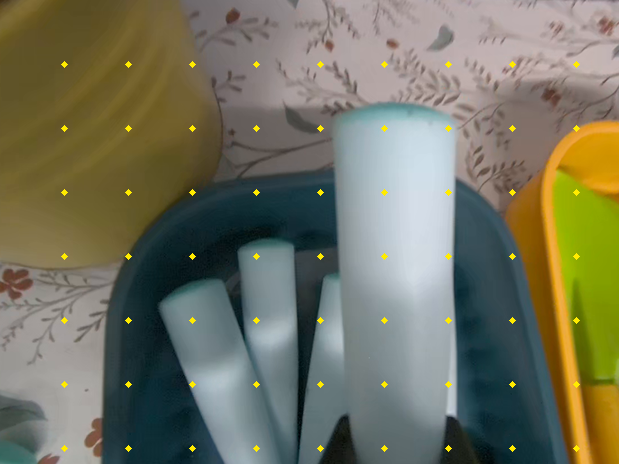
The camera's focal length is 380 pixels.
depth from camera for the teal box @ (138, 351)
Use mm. 155 millimetres
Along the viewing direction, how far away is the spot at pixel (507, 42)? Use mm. 255 millimetres
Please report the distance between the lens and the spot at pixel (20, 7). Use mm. 71 millimetres
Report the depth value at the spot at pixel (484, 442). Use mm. 183 millimetres
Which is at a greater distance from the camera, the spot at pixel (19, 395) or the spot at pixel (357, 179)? The spot at pixel (19, 395)
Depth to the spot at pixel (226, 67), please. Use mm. 243 millimetres
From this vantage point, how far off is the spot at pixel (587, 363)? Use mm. 170 millimetres
